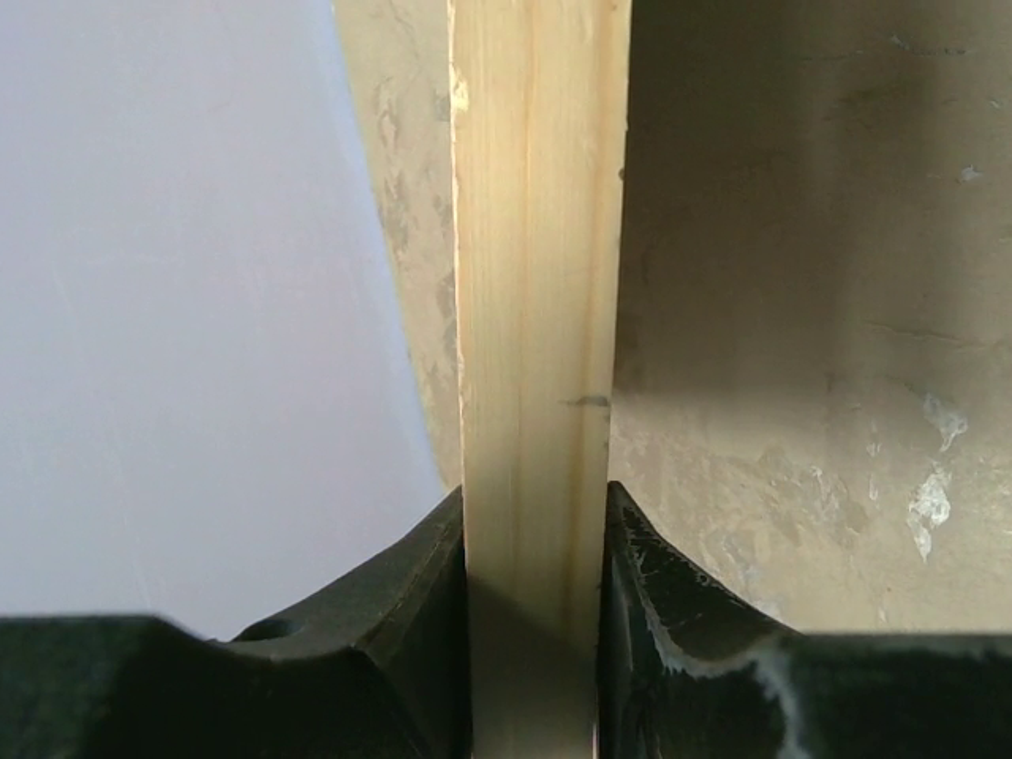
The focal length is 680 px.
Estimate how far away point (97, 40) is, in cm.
50.5
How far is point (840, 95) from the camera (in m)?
0.257
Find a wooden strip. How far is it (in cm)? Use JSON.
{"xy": [538, 51], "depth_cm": 7.5}
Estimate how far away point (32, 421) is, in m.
0.471
